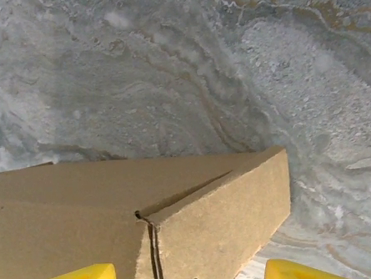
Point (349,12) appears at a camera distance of 8.5 inches.
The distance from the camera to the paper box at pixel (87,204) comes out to 5.1 inches.
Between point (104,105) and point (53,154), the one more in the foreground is point (104,105).
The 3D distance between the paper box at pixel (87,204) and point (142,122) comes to 7.7 inches.
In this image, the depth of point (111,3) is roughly 12.8 inches.
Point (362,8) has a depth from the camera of 8.3 inches.
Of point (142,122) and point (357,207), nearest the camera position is point (357,207).
